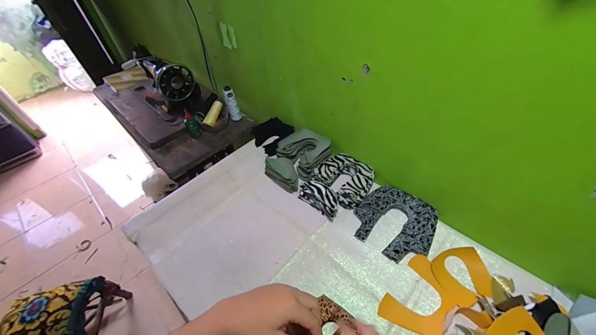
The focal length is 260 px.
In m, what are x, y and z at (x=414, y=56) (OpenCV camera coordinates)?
(0.228, -0.216, 0.501)

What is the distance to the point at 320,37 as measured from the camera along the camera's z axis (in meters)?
0.651

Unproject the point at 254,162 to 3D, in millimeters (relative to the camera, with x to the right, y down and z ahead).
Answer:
(-148, -18, 884)

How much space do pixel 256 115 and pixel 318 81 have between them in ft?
1.404

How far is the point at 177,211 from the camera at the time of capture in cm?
77.8

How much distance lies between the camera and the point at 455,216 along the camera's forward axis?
2.140ft

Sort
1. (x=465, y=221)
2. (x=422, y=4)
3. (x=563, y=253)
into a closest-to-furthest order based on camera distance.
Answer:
(x=422, y=4) < (x=563, y=253) < (x=465, y=221)

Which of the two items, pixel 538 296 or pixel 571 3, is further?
pixel 538 296

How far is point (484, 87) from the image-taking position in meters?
0.451

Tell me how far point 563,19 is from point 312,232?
0.601 m

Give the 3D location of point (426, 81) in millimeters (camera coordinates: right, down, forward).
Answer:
(258, -171, 515)

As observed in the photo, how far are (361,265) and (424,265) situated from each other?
146 millimetres

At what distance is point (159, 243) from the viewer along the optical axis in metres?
0.711

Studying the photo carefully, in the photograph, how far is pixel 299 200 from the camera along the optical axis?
0.763 meters

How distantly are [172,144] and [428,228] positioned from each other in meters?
0.927

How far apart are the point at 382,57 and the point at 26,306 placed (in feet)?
5.085

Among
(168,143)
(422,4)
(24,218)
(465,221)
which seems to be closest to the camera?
(422,4)

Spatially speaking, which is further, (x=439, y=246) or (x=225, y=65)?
(x=225, y=65)

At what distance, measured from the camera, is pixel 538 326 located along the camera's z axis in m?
0.474

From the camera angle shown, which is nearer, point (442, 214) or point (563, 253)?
point (563, 253)

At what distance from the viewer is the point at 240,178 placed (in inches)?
33.32

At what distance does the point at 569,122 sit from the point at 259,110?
0.912 metres

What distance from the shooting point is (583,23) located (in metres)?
0.328
